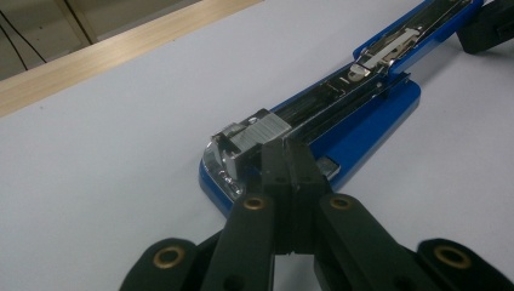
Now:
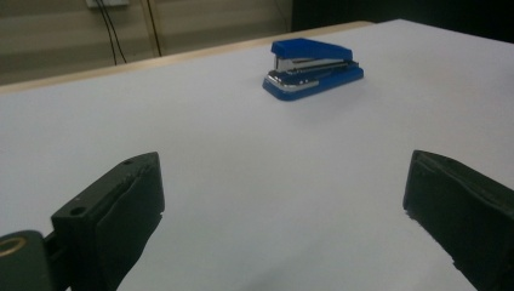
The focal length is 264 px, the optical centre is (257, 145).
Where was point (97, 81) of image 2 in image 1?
out of view
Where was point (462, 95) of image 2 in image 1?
out of view
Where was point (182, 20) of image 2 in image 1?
out of view
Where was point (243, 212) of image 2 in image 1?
out of view
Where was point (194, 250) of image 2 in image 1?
out of view
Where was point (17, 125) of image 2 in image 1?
out of view
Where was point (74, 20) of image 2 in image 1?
out of view
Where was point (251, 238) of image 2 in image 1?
out of view
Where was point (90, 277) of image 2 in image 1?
on the gripper
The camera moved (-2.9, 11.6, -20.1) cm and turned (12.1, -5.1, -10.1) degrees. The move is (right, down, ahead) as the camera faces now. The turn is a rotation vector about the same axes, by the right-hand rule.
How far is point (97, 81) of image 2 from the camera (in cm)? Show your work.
Match in image 1: out of view, so can't triangulate
Depth ≈ 34.3 cm
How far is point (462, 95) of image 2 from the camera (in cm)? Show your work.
Match in image 1: out of view, so can't triangulate
Depth ≈ 31.3 cm
